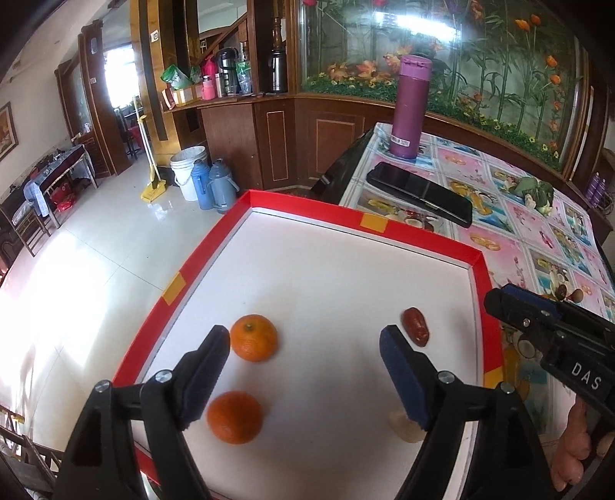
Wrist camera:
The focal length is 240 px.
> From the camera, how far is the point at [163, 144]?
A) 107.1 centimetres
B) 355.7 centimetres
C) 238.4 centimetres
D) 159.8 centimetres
D)
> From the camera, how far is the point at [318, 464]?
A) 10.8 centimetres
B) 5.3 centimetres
A)
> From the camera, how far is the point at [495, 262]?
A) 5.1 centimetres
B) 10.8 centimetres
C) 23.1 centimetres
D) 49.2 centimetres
C)
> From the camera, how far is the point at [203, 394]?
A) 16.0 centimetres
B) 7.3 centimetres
B)
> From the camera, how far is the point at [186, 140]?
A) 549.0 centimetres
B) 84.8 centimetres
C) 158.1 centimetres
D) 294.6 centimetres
C)
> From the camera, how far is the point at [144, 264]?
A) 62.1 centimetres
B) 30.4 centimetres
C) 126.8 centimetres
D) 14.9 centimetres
C)
